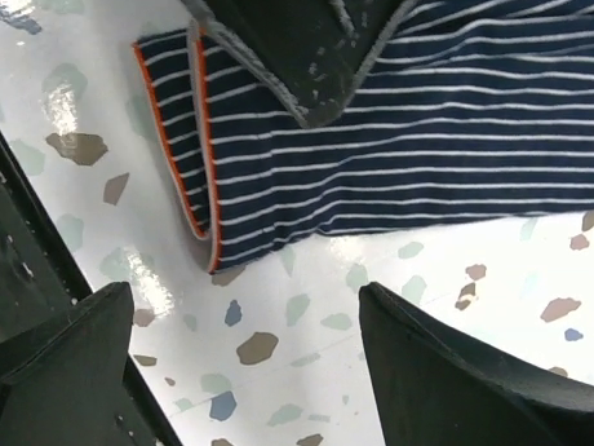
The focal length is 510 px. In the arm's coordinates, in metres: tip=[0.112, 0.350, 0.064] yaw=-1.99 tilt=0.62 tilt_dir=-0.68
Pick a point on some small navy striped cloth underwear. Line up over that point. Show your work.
Small navy striped cloth underwear: at (502, 106)
Where the gripper would land: (232, 269)
Error right in the picture ≈ 0.102 m
Error up in the picture ≈ 0.051 m
Picture right, in the arm's axes = (cos(yaw), sin(yaw)) = (cos(-1.99), sin(-1.99)) = (-0.407, -0.913)
Picture up, in the arm's axes = (-sin(yaw), cos(yaw)) = (0.913, -0.407)
Move = error right × picture right + error up × picture up = 0.102 × (-0.407, -0.913) + 0.051 × (0.913, -0.407) = (0.005, -0.114) m
Target = tip + move = (0.112, 0.350) + (0.005, -0.114) = (0.117, 0.236) m
Length of the move = √(0.005² + (-0.114)²) = 0.114 m
Lined up before moving (within 0.02 m)? 0.114 ≥ 0.02, so no
